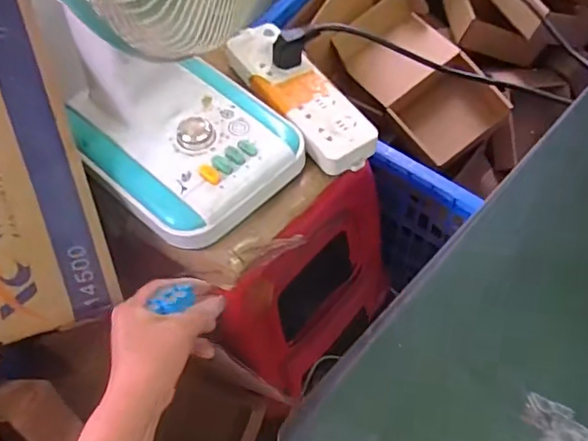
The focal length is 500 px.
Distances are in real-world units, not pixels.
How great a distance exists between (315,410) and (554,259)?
19.9cm

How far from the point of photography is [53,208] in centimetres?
52.5

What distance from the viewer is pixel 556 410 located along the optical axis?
281 millimetres

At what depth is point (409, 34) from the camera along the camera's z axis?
0.900 metres

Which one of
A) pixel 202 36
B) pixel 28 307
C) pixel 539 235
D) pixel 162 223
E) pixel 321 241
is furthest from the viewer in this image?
pixel 321 241

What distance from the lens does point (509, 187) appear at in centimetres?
37.0

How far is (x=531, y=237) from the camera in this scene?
1.129 feet

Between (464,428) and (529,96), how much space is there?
0.762 meters

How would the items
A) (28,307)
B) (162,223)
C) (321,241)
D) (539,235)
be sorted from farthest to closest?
(321,241), (162,223), (28,307), (539,235)

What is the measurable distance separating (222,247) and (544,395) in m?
0.380

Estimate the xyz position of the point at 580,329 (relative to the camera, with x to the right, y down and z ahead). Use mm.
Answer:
(191, 72, 304)

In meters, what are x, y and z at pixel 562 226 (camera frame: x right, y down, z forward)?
(0.200, 0.004, 0.350)

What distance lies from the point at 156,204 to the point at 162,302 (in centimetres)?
17.0

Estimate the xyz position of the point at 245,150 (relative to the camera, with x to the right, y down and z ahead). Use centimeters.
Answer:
(-4.9, -7.3, 57.0)

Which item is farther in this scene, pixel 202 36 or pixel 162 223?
pixel 162 223

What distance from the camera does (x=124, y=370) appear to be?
38.5 cm

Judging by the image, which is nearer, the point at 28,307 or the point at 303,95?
the point at 28,307

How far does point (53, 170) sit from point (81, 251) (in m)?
0.082

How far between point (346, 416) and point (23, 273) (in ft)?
1.156

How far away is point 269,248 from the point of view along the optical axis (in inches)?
22.86

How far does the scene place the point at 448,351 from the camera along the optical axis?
305 millimetres

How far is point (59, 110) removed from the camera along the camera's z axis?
545mm

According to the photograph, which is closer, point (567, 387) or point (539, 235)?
point (567, 387)
